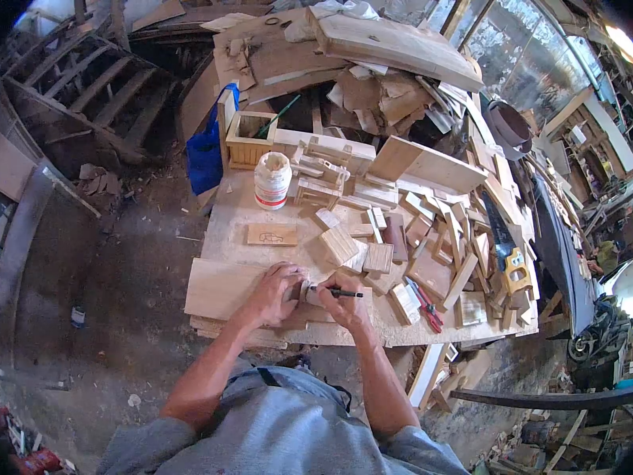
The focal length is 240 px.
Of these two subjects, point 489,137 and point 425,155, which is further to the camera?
point 489,137

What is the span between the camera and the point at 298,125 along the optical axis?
3.456ft

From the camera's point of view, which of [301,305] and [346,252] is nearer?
[301,305]

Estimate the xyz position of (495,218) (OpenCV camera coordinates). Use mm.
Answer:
(581, -66, 632)

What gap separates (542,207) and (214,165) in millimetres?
2695

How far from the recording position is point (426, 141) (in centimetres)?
117.3

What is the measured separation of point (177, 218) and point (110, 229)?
1.782 feet

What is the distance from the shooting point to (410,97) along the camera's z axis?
32.72 inches

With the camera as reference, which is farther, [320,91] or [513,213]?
[320,91]

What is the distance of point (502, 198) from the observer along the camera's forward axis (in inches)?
28.80

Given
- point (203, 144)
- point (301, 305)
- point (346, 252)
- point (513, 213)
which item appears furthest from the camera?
point (513, 213)

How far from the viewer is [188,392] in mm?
273

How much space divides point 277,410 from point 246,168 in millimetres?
537

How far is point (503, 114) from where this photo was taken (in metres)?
0.982

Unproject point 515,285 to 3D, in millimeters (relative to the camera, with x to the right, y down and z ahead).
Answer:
(531, 122, 479)

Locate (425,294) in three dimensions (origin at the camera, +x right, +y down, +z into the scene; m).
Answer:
(0.277, 0.142, 0.563)

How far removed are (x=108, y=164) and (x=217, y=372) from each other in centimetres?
189.8

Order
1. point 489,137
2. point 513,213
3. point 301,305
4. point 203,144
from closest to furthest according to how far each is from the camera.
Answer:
point 301,305 → point 203,144 → point 513,213 → point 489,137

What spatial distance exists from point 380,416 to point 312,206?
48.5 cm

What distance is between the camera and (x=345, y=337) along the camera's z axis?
0.500 m

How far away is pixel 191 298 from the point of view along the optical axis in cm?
44.2

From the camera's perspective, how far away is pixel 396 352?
144.2 centimetres

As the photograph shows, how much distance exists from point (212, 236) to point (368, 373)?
0.431 m
